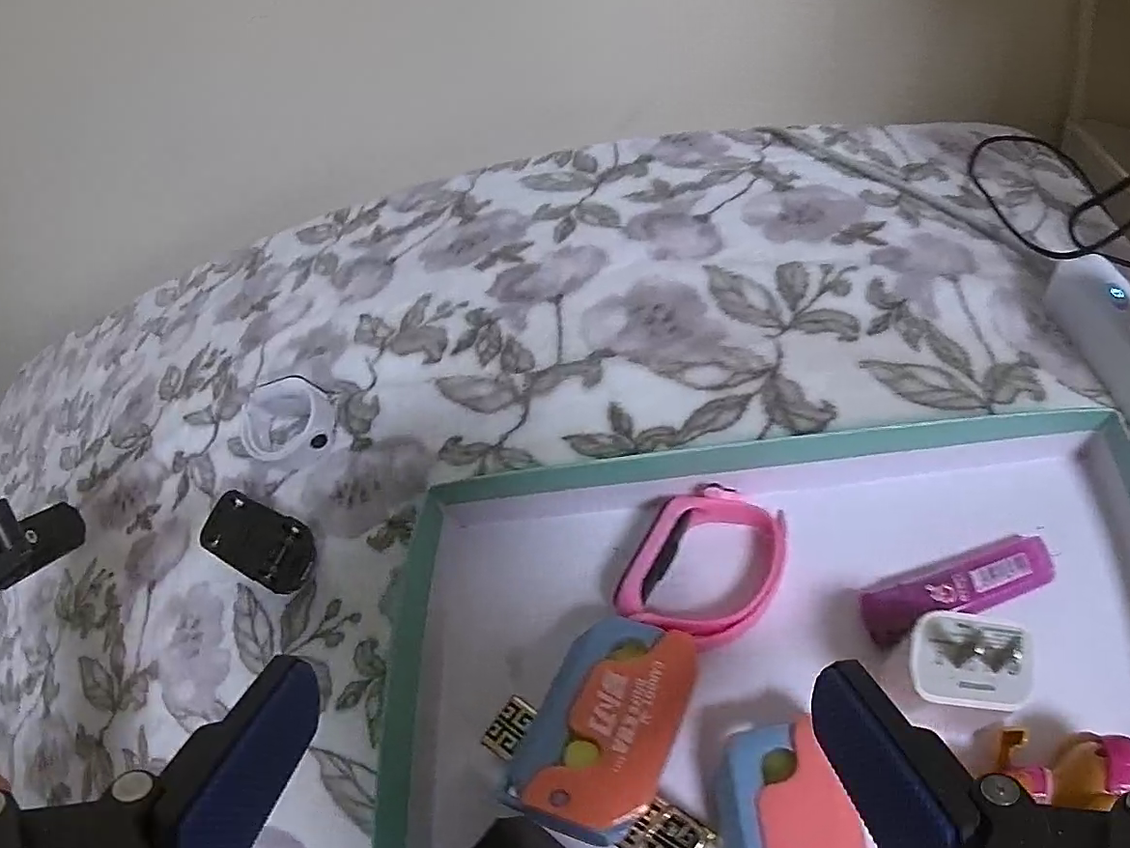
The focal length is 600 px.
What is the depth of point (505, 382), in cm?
27.8
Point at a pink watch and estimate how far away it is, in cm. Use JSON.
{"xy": [713, 505], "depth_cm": 21.1}
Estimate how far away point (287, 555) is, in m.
0.249
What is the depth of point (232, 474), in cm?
31.7
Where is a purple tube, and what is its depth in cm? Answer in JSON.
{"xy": [1008, 566], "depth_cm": 16.7}
